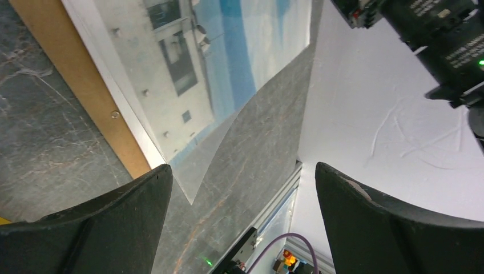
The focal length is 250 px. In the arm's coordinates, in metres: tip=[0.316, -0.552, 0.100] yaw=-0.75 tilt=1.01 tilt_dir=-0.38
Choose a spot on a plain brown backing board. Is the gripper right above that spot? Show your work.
Plain brown backing board: at (43, 13)
Where the gripper would land: (155, 130)
Gap right in the image ≈ -0.043 m
Gap up in the image ≈ 0.084 m
Image right, in the arm's axes = (cos(yaw), sin(yaw)) = (cos(-0.75), sin(-0.75)) = (0.732, -0.682)
Image up, in the arm's axes = (-sin(yaw), cos(yaw)) = (0.682, 0.732)
Move = gap right × image right + gap up × image up = -0.043 × (0.732, -0.682) + 0.084 × (0.682, 0.732) = (0.026, 0.091) m
Goal = tip + move = (0.316, -0.552) + (0.026, 0.091) = (0.342, -0.461) m
Length of the move = √(0.026² + 0.091²) = 0.095 m
Lined up (within 0.02 m)? 0.095 ≥ 0.02, so no
